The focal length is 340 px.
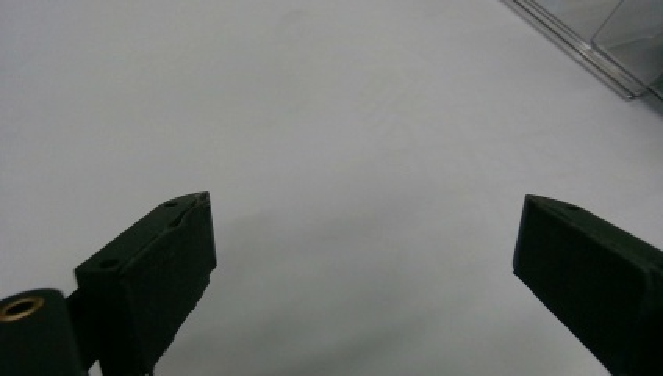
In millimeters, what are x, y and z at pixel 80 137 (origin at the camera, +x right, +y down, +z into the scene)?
(-125, -25, 167)

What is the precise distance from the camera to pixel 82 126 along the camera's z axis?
0.561ft

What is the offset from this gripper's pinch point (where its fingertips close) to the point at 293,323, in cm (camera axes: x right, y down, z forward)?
(-2.4, 4.3, 1.2)

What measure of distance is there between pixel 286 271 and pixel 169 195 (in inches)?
2.55

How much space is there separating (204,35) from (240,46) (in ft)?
0.085

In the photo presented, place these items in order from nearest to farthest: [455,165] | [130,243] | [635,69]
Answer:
[130,243], [455,165], [635,69]

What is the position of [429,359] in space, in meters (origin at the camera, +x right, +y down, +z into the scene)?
(0.035, 0.061, 0.121)

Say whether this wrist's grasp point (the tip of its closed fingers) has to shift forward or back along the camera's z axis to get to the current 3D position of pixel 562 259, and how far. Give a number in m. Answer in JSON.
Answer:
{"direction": "back", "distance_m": 0.044}

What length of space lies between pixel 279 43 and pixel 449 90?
0.354 feet

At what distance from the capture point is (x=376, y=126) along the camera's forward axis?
181 millimetres

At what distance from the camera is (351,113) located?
0.184 m

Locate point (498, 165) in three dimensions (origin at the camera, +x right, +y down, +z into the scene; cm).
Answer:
(8.4, -1.2, 17.0)

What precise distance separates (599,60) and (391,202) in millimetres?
172

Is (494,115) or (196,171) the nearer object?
(196,171)

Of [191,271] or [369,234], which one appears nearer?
[191,271]

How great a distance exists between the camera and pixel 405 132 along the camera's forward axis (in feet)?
0.589

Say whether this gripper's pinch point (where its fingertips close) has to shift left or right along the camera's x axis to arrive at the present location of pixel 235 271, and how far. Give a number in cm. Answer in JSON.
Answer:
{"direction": "left", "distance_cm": 4.8}

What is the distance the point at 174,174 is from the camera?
0.519ft

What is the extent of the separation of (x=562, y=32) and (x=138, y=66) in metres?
0.269

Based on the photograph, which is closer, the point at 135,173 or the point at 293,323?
the point at 293,323

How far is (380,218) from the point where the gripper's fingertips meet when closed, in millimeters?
40

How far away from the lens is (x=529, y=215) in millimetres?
79

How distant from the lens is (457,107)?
0.191m

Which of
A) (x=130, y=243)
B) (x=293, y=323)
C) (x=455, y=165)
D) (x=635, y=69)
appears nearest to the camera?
(x=130, y=243)

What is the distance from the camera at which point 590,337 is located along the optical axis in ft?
0.207

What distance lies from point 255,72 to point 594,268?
0.183 metres

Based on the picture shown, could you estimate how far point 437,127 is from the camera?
0.597 feet
